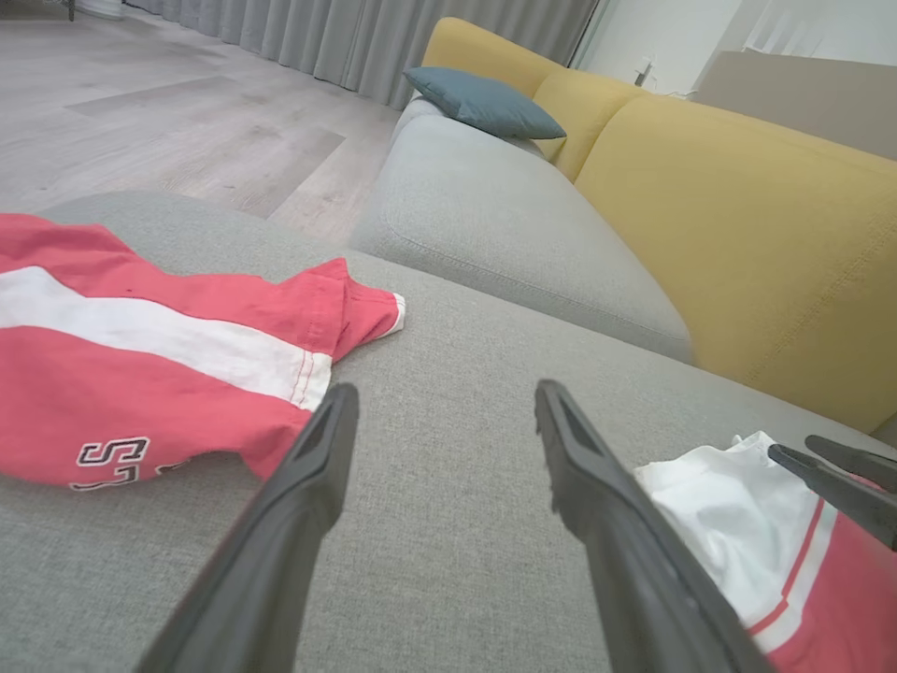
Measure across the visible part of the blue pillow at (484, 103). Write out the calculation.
Real span: about 65.4 cm
Opposite edges: (406, 72), (565, 136)
Span in the image = sqrt((565 - 406)^2 + (136 - 72)^2) = 171 px
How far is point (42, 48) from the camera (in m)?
1.69
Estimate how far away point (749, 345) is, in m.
0.69
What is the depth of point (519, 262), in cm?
66.1
